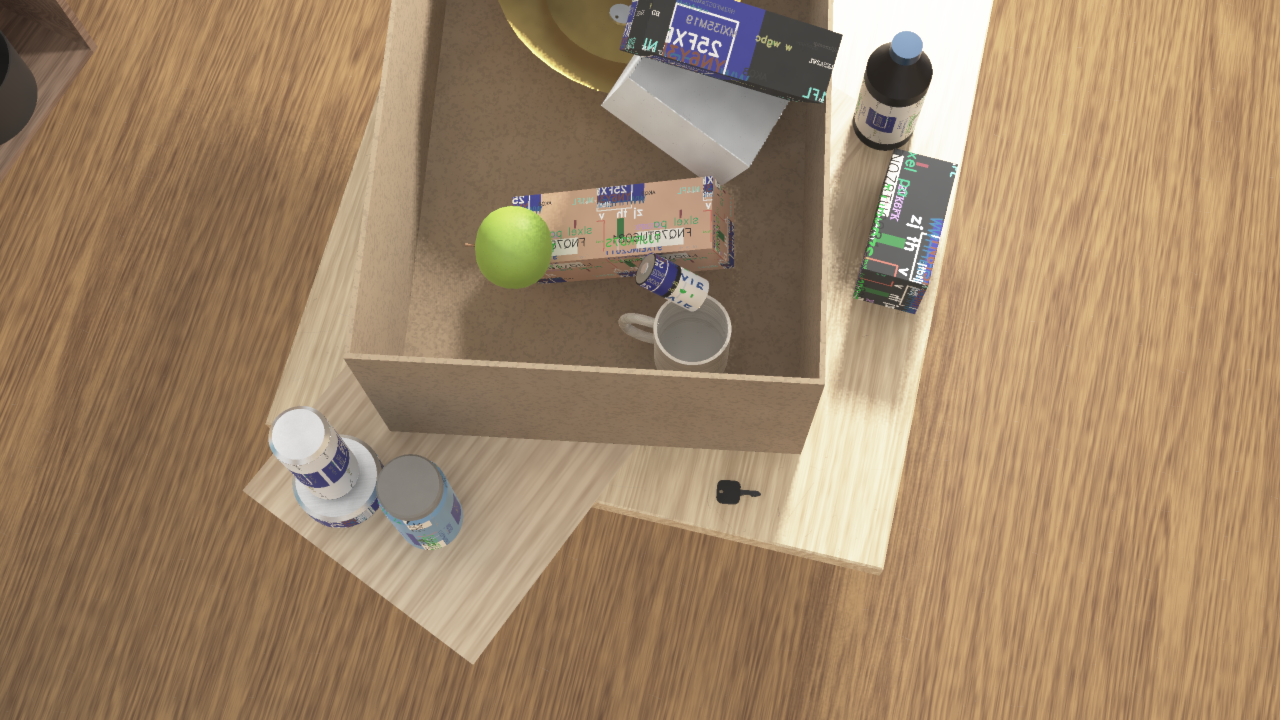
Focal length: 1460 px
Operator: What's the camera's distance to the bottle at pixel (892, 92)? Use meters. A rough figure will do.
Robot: 1.4 metres
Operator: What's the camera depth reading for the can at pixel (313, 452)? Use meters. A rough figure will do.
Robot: 1.2 metres
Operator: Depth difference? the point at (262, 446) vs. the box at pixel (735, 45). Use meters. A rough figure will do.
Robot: 1.1 metres
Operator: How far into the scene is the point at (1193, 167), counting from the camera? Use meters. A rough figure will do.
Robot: 2.4 metres
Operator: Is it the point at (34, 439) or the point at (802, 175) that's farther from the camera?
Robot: the point at (34, 439)
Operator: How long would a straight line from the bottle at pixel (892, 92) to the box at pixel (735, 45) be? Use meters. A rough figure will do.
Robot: 0.2 metres
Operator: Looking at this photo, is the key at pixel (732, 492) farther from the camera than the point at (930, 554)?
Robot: no
